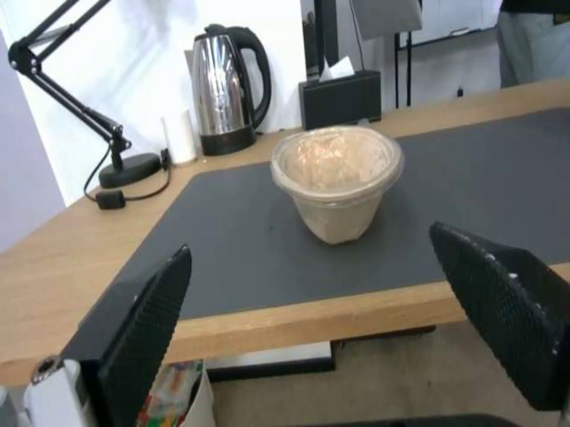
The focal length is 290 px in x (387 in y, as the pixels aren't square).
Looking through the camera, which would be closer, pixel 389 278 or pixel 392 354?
pixel 389 278

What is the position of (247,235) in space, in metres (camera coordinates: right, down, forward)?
(-0.046, 0.018, 0.374)

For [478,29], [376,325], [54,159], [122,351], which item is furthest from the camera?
[478,29]

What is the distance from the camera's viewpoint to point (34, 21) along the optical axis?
0.795 meters

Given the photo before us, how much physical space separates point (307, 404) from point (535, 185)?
933 mm

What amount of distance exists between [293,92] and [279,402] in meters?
0.836

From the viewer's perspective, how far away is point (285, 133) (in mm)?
824

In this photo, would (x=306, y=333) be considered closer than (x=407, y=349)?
Yes

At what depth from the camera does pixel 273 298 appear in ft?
0.888

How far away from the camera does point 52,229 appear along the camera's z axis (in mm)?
519

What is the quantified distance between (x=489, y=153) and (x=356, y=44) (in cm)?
246.3

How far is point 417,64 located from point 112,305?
3127 mm

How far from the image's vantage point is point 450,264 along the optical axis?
10.8cm

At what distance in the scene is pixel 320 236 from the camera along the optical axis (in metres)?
0.315

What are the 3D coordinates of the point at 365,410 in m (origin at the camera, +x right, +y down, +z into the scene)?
(0.289, 0.514, 1.023)

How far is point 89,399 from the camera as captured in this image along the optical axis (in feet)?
0.204

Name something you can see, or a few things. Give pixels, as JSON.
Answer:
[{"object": "bowl", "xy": [337, 178]}]

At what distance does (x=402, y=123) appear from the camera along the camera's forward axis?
691mm
